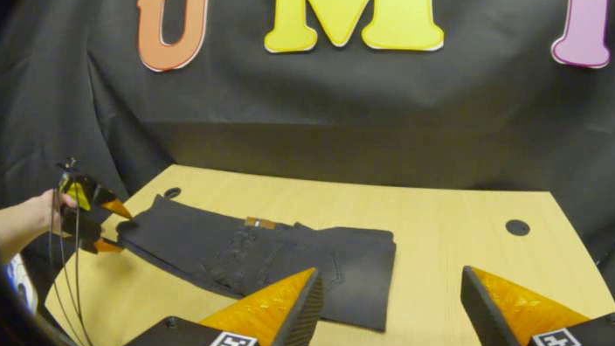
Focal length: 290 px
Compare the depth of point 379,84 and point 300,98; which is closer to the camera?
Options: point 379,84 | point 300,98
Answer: point 379,84
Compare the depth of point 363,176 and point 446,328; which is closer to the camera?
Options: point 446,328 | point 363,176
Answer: point 446,328
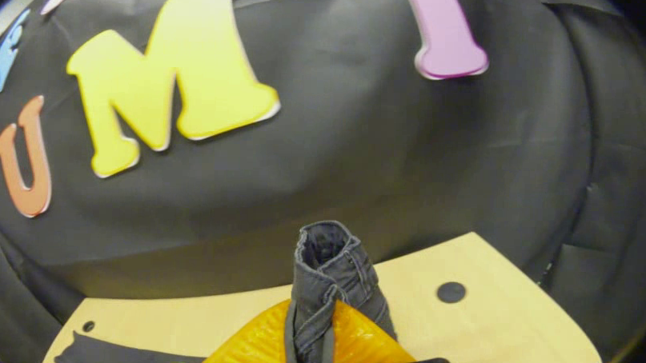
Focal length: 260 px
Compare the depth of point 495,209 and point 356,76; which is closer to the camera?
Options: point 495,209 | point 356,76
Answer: point 356,76
